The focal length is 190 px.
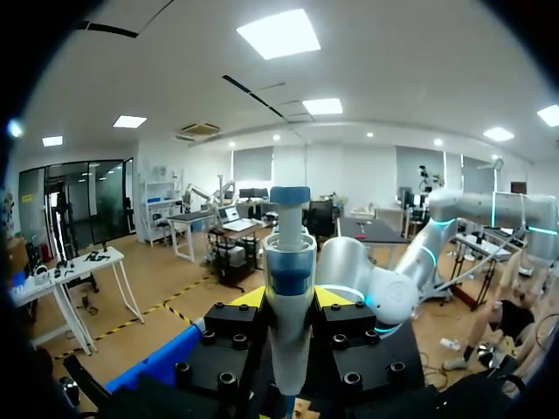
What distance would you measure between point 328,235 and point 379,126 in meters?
2.361

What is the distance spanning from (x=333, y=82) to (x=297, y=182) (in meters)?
3.655

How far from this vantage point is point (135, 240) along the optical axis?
12.081ft

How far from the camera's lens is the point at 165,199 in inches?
156.39

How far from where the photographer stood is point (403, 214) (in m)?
4.332

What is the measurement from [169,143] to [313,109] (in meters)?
3.846

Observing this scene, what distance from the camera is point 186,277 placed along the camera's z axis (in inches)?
91.38

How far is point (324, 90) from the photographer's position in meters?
2.104

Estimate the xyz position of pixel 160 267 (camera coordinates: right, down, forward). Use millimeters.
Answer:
(-2149, 826, 2495)

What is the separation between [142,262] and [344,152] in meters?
5.518

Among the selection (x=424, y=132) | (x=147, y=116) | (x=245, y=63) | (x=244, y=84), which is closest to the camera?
(x=245, y=63)

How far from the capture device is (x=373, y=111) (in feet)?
8.518

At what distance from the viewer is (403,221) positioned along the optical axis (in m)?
4.433

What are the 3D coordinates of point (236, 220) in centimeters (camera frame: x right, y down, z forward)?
(-69.7, 2.7, 242.0)

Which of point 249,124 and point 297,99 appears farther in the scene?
point 249,124

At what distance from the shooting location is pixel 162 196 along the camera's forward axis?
12.960 feet

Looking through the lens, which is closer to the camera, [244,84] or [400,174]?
[244,84]

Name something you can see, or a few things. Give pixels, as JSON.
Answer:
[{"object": "pipette", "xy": [288, 263]}]
